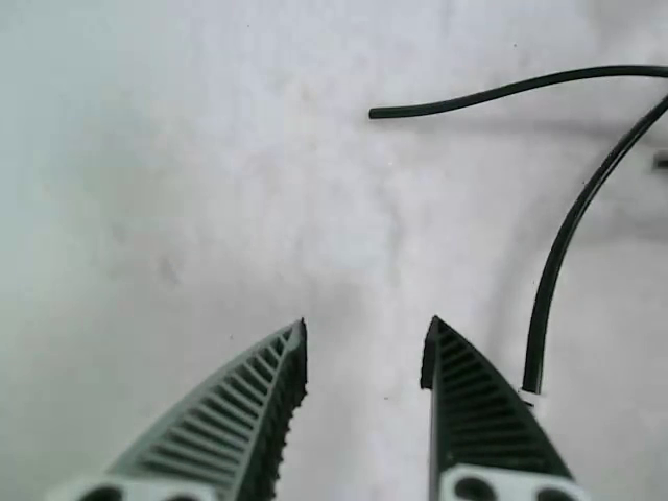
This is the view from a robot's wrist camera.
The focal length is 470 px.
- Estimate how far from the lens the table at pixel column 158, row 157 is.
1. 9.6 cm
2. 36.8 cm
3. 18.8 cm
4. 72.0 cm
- 3. 18.8 cm
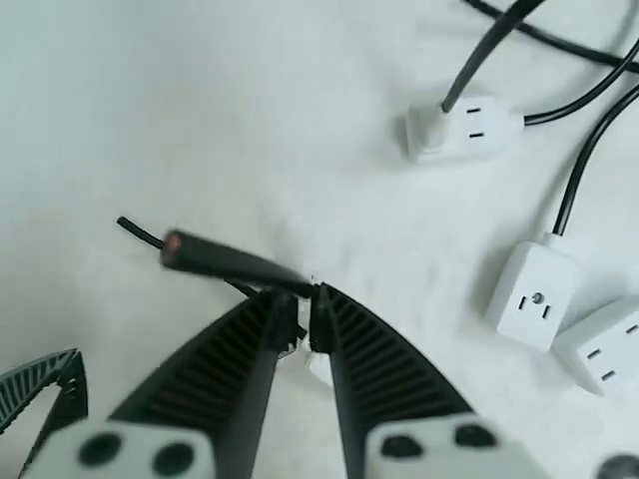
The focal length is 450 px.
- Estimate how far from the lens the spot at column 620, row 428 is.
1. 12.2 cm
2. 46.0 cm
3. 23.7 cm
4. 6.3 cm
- 3. 23.7 cm
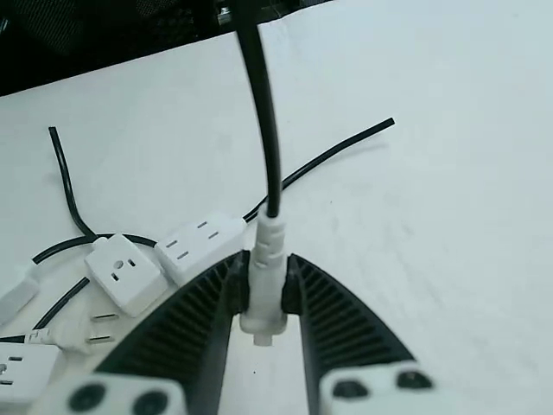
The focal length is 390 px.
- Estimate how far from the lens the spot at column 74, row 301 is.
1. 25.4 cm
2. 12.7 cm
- 1. 25.4 cm
